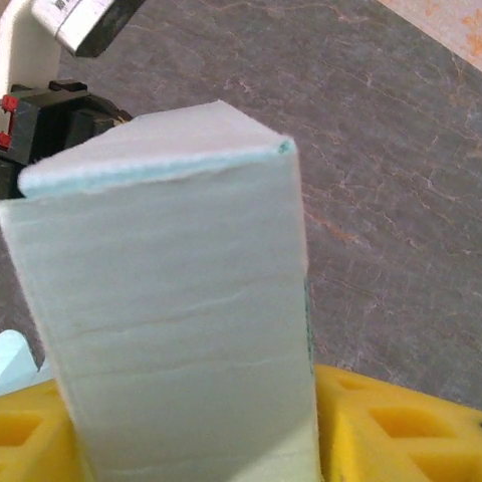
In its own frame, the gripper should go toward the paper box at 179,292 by zero centimetres left and four centimetres up.
